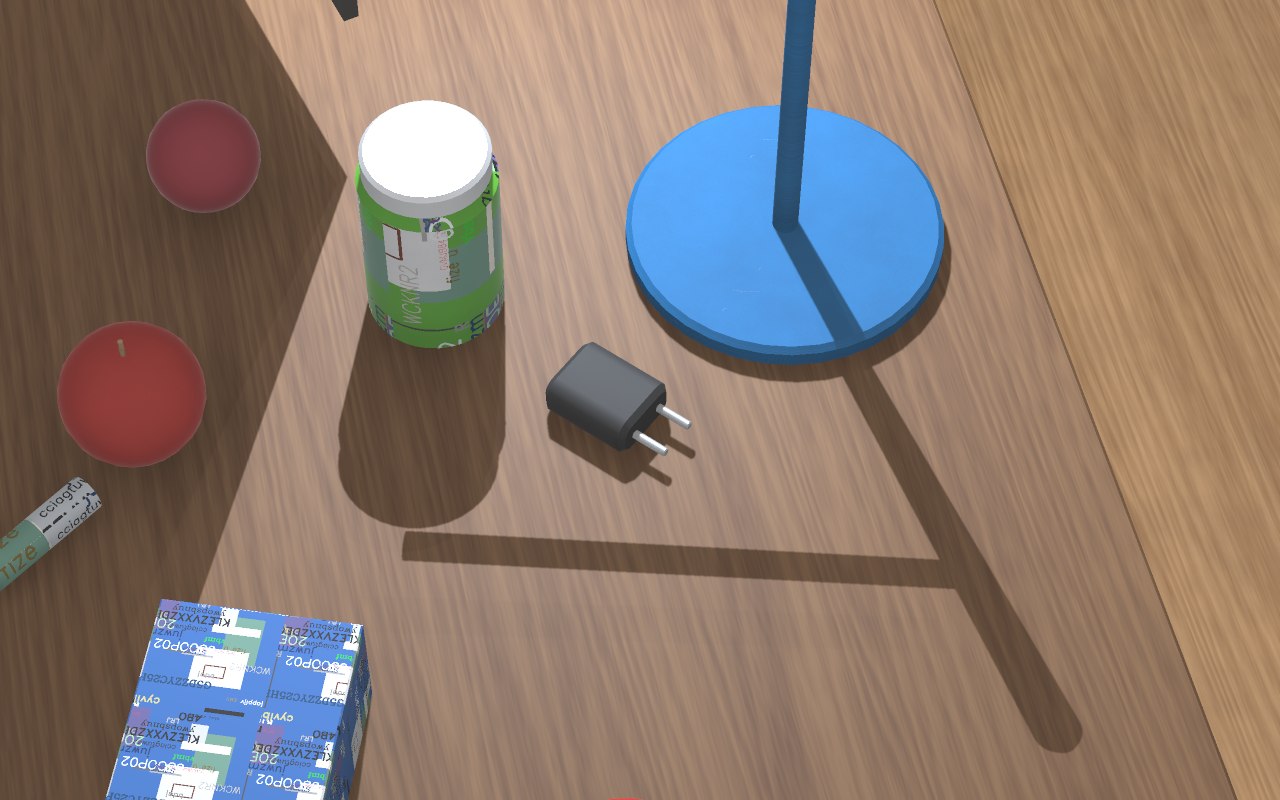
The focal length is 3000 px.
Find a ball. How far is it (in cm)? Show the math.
Location: (203, 156)
Edges: (146, 156), (260, 156)
Apparent size = 260 - 146 = 114 px
Actual size ~ 5.6 cm
Distance from the camera = focal length * actual size / apparent size = 3000 * 5.6 / 114 = 147.4 cm
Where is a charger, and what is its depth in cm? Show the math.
Location: (610, 398)
Edges: (599, 438), (640, 370)
Apparent size = sqrt((640 - 599)**2 + (438 - 370)**2) = 79 px
Actual size ~ 3.9 cm
Distance from the camera = focal length * actual size / apparent size = 3000 * 3.9 / 79 = 148.1 cm
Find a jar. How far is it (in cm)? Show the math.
Location: (430, 224)
Edges: (360, 227), (500, 220)
Apparent size = sqrt((500 - 360)**2 + (227 - 220)**2) = 140 px
Actual size ~ 6.6 cm
Distance from the camera = focal length * actual size / apparent size = 3000 * 6.6 / 140 = 141.4 cm
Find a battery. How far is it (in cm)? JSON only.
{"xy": [45, 528], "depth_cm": 138.5}
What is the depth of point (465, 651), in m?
1.369
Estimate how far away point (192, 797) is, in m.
1.257
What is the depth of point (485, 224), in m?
1.404
